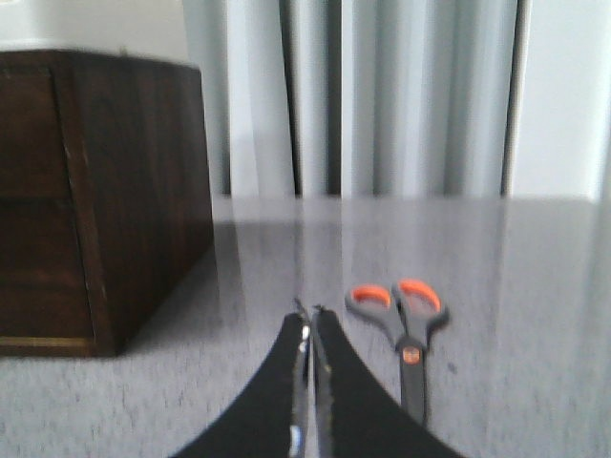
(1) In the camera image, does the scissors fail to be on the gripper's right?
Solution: No.
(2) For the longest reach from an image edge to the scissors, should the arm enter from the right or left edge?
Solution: Left.
